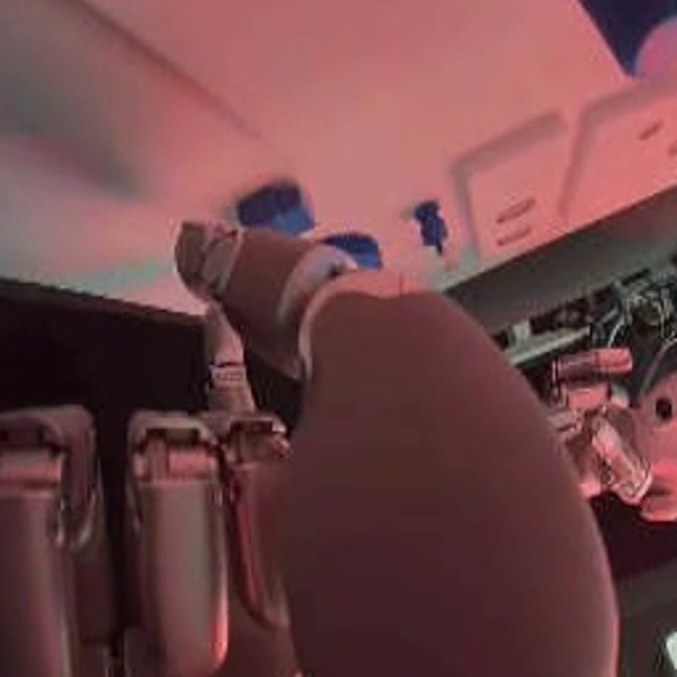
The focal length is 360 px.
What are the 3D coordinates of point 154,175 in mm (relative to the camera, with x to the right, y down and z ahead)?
(-62, -47, 110)

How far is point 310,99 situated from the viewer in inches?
4.08

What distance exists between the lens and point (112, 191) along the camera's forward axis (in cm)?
10.6

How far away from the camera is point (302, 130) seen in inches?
4.55

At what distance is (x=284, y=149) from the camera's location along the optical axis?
0.12 m

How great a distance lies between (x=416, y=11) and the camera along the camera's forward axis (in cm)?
8.3

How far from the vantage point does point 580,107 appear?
133mm

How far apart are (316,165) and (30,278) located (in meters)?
0.13

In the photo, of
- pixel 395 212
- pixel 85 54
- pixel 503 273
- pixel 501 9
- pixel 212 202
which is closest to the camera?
pixel 85 54

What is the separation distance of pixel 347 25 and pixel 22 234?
12.6cm

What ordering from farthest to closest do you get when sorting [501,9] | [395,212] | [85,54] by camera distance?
[395,212] → [501,9] → [85,54]

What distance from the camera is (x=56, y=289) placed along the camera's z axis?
0.442 feet

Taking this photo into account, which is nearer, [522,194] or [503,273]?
[522,194]

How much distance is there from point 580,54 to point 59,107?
174 mm

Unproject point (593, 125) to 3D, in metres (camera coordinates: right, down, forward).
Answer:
(0.122, -0.082, 0.137)

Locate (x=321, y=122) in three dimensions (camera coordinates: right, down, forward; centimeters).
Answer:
(-0.5, -5.9, 11.4)

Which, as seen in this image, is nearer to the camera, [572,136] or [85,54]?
[85,54]

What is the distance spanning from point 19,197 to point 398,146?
14.0 cm

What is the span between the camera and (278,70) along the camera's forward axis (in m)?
0.09

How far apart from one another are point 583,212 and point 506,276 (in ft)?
0.41

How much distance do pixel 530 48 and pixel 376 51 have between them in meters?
0.06

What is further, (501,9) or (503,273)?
(503,273)

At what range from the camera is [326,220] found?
6.77 inches
